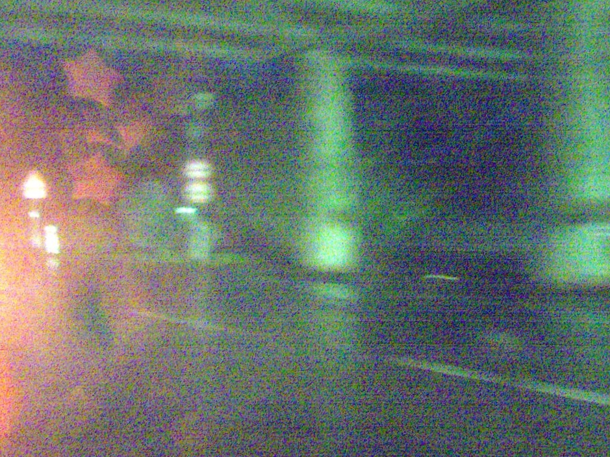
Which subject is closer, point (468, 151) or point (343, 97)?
point (343, 97)

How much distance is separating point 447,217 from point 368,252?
2949mm

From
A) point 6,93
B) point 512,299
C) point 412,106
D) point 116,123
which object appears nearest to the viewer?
point 512,299

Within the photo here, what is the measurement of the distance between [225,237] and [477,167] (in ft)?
30.9

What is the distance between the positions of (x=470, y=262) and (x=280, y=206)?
8042 mm

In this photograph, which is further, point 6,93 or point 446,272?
point 6,93

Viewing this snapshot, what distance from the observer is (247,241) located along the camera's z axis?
23500 millimetres

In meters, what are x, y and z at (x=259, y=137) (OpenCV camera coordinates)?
(-2.07, -4.14, 30.79)

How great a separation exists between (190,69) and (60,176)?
8259mm

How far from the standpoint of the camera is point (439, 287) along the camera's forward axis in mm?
11847

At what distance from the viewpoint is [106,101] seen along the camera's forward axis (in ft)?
115

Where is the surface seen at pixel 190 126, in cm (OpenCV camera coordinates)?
(-578, -509, 3430)

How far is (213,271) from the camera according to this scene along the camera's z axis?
52.5 feet

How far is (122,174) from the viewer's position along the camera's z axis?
3341 cm

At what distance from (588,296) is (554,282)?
2.02m

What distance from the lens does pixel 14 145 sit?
39.4 metres

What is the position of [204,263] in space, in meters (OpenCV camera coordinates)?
(-2.76, 0.95, 18.78)

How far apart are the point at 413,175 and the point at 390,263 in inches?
271

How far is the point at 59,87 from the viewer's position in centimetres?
4123

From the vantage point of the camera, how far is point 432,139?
25506 mm

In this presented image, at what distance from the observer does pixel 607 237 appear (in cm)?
1063

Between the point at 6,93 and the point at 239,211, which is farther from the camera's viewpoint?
the point at 6,93

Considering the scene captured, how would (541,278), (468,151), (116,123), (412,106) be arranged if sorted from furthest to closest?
(116,123)
(412,106)
(468,151)
(541,278)
